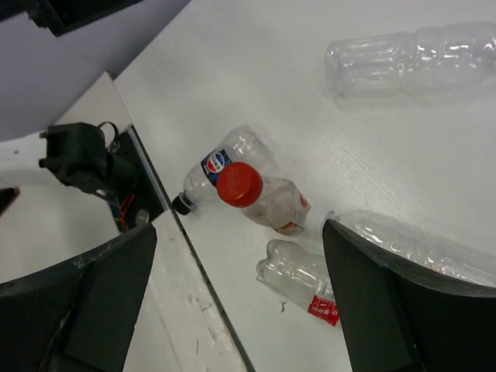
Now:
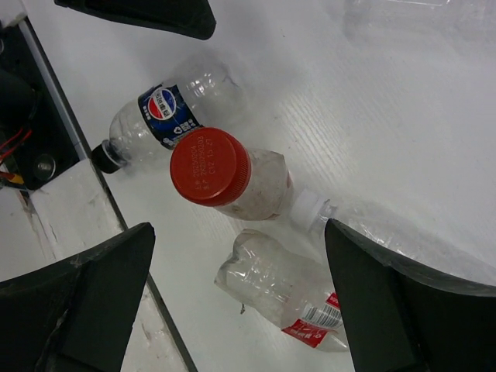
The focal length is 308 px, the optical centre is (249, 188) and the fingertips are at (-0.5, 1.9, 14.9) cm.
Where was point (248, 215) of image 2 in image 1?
[269, 220]
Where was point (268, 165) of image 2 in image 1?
[279, 185]
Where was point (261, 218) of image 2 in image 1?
[281, 224]
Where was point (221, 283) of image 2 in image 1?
[262, 279]
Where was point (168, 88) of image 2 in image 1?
[219, 152]
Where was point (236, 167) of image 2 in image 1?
[251, 179]
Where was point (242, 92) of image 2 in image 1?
[269, 149]
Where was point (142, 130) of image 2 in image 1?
[204, 181]
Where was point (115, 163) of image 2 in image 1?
[187, 206]
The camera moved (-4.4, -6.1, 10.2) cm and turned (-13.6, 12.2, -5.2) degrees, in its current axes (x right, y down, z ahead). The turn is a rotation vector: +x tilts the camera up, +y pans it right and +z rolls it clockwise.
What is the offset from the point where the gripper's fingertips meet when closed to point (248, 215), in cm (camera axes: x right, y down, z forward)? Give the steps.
In image 1: (269, 220)
Lens distortion: small
Corrected for the turn = (269, 220) rotated by (13.6, -12.2, 5.2) degrees = (203, 145)
Shift in y = 145 - 215 = -70 px
Pixels from centre = 145 - 188 = -43 px
Depth = (focal length × move down - pixels from centre × move ahead) / shift = (308 × (-6.1) - (-43) × 10.2) / (-70) = (-1878.8 - (-438.6)) / (-70) = -1440.2 / (-70) = 20.6 cm
Right of the camera = (x - centre x) × depth / focal length = (248 - 249) × 20.6 / 308 = -0.1 cm
Down from the camera = (y - centre y) × depth / focal length = (215 - 188) × 20.6 / 308 = 1.8 cm
Offset = (right, down, depth) - fingertips = (-0.1, 1.8, 20.6) - (-0.5, 1.9, 14.9) = (0.4, -0.1, 5.7) cm
Between the fingers? no
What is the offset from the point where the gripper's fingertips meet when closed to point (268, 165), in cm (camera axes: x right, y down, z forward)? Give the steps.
In image 1: (279, 185)
Lens distortion: small
Corrected for the turn = (279, 185) rotated by (13.6, -12.2, 5.2) degrees = (216, 110)
Shift in y = 110 - 165 = -55 px
Pixels from centre = 110 - 188 = -78 px
Depth = (focal length × move down - pixels from centre × move ahead) / shift = (308 × (-6.1) - (-78) × 10.2) / (-55) = (-1878.8 - (-795.6)) / (-55) = -1083.2 / (-55) = 19.7 cm
Right of the camera = (x - centre x) × depth / focal length = (268 - 249) × 19.7 / 308 = 1.2 cm
Down from the camera = (y - centre y) × depth / focal length = (165 - 188) × 19.7 / 308 = -1.5 cm
Offset = (right, down, depth) - fingertips = (1.2, -1.5, 19.7) - (-0.5, 1.9, 14.9) = (1.7, -3.4, 4.8) cm
Between the fingers? no
